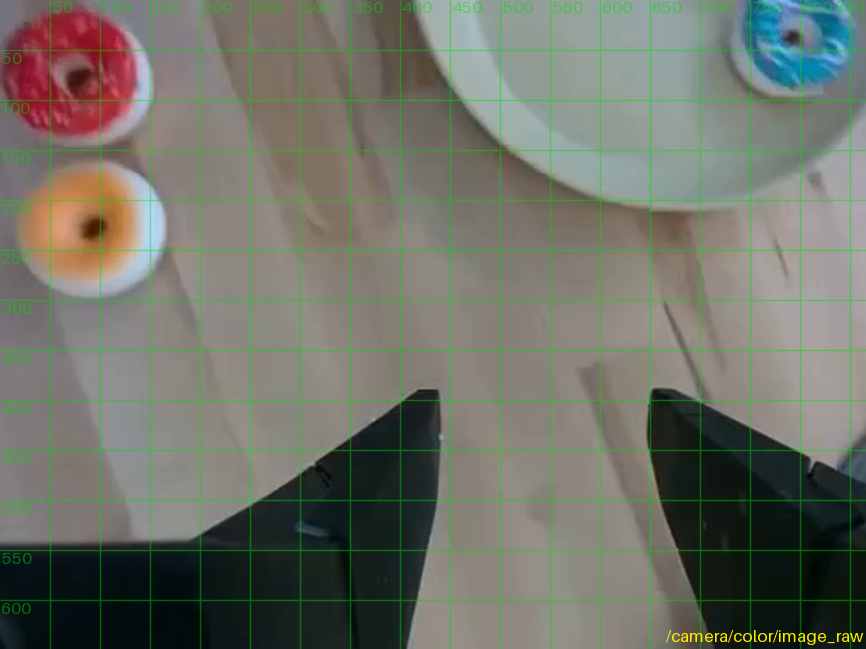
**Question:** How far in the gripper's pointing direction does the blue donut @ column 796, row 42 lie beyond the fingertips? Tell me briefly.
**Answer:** Estimated 17.0 centimeters.

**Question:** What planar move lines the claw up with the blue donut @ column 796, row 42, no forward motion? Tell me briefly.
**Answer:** Shift 11.0 centimeters to the right and 8.1 centimeters up.

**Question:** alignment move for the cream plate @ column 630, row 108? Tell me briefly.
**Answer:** Shift it 4.2 centimeters to the right and 5.4 centimeters up.

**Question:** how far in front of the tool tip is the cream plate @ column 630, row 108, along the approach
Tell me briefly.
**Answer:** Roughly 16.5 centimeters ahead of the tips.

